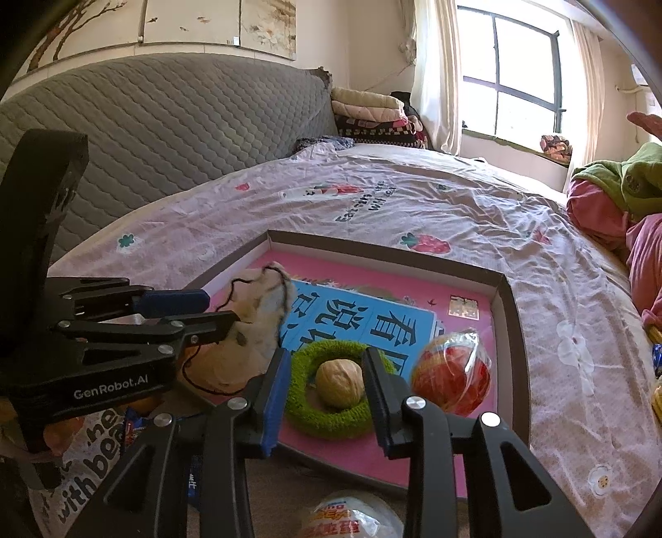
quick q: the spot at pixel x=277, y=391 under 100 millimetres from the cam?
Yes
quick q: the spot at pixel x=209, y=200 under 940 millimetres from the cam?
Yes
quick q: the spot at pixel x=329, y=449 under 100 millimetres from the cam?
No
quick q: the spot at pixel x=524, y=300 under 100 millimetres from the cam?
No
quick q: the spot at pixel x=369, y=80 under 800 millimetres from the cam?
No
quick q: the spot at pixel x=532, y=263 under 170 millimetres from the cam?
No
